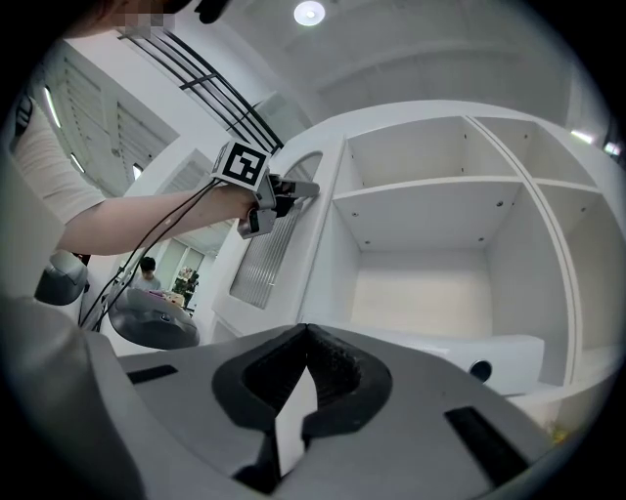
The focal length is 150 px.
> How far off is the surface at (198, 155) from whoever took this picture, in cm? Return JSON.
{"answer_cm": 111.1}
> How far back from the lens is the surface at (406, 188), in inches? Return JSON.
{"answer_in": 9.1}
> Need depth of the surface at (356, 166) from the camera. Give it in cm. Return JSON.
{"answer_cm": 49.6}
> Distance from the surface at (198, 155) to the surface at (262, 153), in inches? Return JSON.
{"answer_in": 63.9}
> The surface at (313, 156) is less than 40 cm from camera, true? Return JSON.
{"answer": false}
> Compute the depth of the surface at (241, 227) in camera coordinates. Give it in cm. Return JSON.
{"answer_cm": 26.6}
